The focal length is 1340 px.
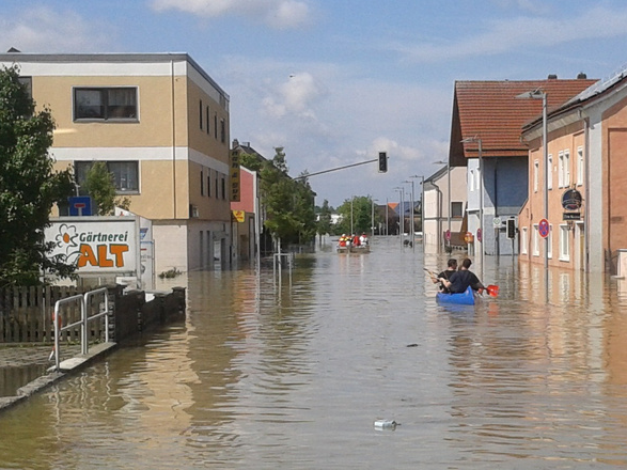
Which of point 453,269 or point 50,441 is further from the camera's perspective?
point 453,269

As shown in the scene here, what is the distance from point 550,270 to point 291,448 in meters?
43.2

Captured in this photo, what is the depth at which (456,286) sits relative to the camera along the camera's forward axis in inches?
1310

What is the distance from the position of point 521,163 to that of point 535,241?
1073cm

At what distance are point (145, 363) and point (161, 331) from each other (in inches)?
263

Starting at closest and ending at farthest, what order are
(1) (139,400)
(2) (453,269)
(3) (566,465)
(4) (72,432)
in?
(3) (566,465) < (4) (72,432) < (1) (139,400) < (2) (453,269)

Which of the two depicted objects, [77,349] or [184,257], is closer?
[77,349]

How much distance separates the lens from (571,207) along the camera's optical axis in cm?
4938

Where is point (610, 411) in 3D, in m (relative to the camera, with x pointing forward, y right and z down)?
(13.87, 3.11, 1.85)

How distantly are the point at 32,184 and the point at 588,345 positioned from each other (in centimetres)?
978

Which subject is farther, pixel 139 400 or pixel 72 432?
pixel 139 400

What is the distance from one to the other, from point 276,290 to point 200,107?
70.2 ft

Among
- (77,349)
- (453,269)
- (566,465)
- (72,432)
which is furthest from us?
(453,269)

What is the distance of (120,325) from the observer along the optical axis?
23.3 m

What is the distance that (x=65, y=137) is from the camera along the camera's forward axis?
5875 cm

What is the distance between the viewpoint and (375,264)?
7200 centimetres

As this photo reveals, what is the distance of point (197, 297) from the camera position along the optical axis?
1591 inches

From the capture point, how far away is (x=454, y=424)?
43.0ft

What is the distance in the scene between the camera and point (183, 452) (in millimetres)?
11616

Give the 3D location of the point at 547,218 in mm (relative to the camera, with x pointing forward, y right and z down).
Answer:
(55908, 9816, -697)

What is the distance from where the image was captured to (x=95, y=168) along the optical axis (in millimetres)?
56469

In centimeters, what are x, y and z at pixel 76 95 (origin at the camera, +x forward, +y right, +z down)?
(5888, -1014, -598)

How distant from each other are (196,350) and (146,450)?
1041 cm
